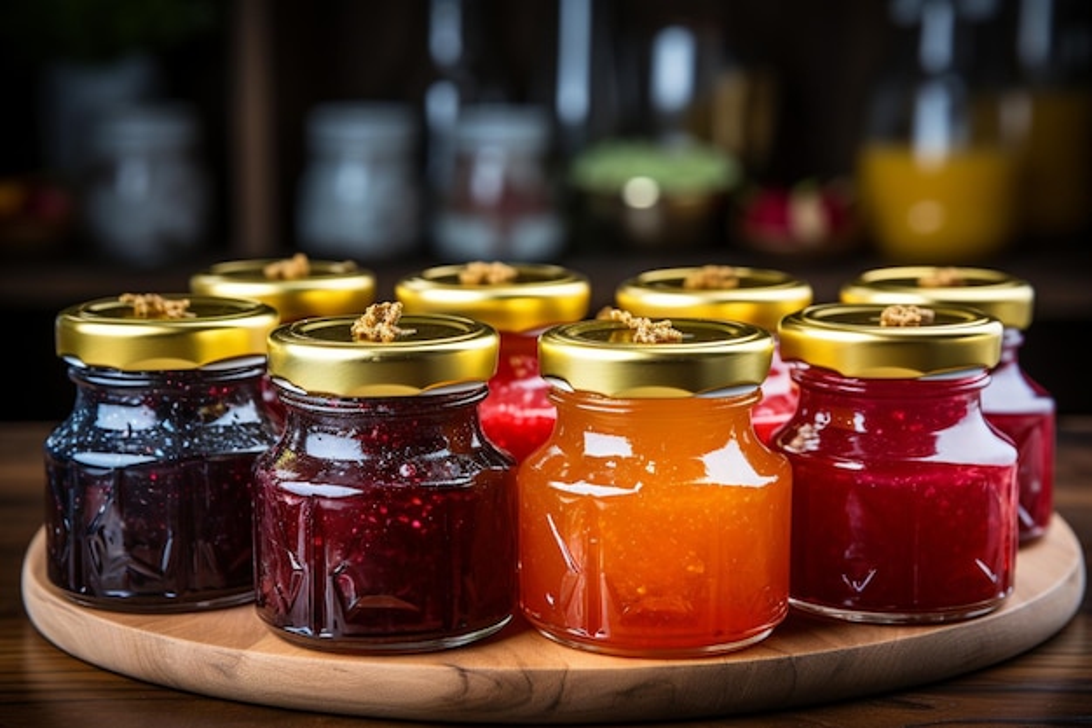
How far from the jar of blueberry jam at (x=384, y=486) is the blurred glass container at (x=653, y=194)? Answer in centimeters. Straight line: 73.2 cm.
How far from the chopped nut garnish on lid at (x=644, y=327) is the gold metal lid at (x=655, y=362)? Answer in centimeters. Straight line: 2.8 cm.
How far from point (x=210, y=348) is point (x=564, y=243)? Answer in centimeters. Straight line: 70.8 cm.
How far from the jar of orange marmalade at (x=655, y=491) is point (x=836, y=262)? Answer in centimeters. Straight line: 73.7 cm.
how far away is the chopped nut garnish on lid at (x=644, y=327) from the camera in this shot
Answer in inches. 24.9 in, roughly.
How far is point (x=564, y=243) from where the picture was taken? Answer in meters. It's about 1.352 m away.
